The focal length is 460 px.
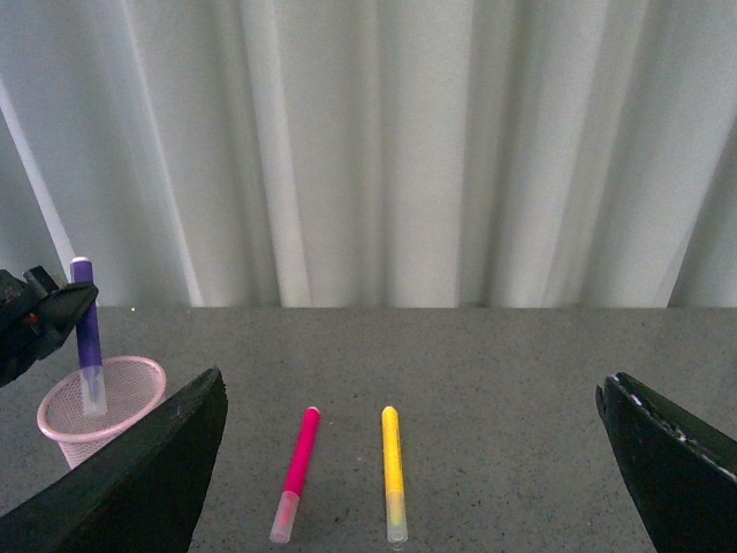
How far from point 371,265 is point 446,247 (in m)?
0.119

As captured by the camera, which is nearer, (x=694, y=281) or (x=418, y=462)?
(x=418, y=462)

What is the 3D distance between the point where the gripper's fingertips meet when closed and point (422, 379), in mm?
427

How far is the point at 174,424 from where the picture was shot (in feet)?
0.259

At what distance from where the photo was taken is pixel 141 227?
651 millimetres

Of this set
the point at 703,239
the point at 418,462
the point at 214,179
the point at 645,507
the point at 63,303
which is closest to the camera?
the point at 645,507

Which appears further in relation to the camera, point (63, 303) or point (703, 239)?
point (703, 239)

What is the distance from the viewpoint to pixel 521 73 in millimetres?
529

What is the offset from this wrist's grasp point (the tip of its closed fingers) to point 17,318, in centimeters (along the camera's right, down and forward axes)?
(-24.1, 0.2, 20.1)

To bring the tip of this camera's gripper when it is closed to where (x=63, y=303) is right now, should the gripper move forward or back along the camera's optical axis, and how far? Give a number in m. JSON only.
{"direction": "forward", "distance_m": 0.220}

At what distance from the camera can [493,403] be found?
481 mm

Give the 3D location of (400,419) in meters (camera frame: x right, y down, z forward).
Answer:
(0.032, 0.139, 0.463)

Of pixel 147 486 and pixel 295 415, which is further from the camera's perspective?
pixel 295 415

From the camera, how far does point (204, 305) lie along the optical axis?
0.665 m

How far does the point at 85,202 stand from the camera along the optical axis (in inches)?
23.31

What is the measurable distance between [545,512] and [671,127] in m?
0.454

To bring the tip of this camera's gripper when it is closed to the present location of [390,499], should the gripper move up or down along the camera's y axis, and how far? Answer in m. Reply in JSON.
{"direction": "down", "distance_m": 0.156}

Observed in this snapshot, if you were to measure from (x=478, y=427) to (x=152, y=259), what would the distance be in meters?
0.518

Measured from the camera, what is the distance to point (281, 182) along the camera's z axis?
559 millimetres

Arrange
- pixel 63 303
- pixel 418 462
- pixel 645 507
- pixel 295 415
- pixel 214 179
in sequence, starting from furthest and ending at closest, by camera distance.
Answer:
1. pixel 214 179
2. pixel 295 415
3. pixel 418 462
4. pixel 63 303
5. pixel 645 507

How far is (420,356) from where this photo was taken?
1.815 feet

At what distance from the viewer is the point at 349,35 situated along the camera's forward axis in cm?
49.7

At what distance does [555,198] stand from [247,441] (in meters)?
0.451

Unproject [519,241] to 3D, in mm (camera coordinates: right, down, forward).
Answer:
(204, -55, 620)

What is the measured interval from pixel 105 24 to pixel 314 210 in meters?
0.304

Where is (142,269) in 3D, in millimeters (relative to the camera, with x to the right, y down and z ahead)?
(-338, -20, 681)

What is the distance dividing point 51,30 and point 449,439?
23.69 inches
